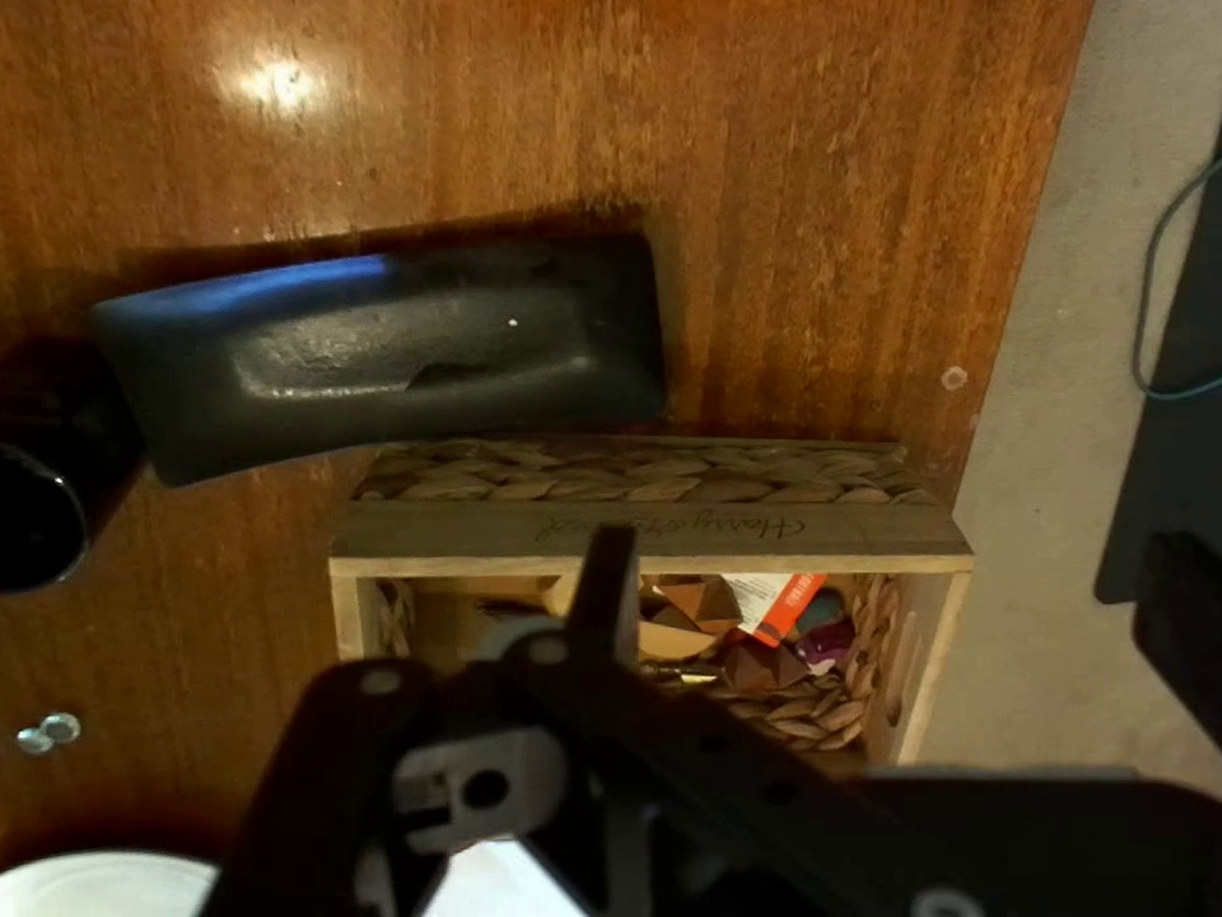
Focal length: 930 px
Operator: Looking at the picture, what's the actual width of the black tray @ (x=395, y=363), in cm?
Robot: 9.6
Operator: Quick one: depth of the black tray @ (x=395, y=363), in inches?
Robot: 18.4
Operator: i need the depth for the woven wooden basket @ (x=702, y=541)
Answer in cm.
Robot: 43.7
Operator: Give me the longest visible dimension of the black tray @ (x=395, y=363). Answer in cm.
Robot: 25.3
